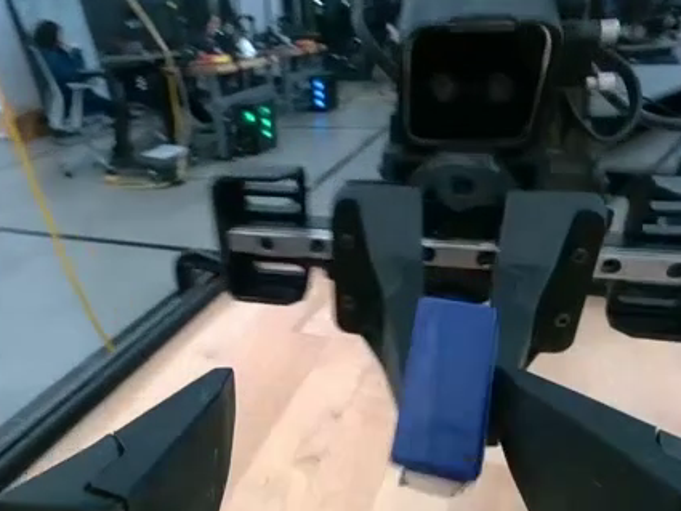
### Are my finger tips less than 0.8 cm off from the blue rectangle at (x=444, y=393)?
no

